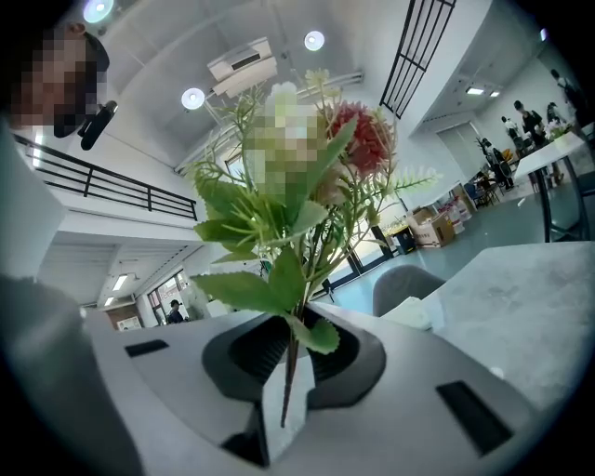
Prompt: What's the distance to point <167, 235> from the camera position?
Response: It's about 2100 millimeters away.

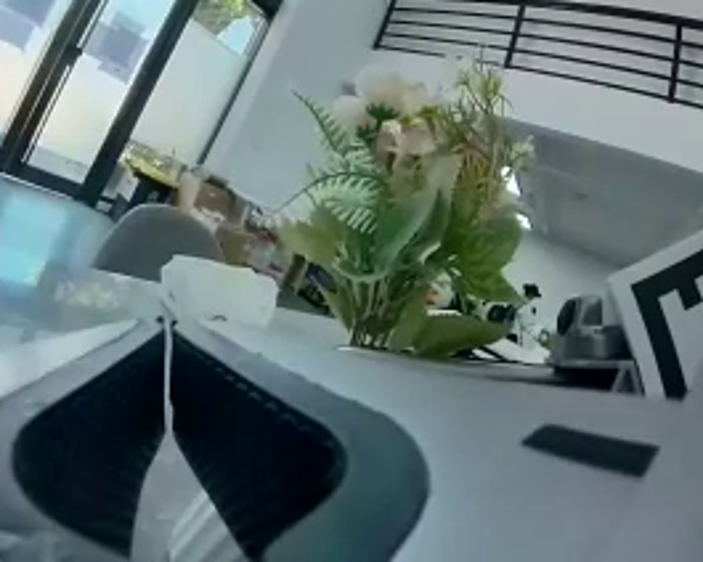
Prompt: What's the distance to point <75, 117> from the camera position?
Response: It's about 2441 millimeters away.

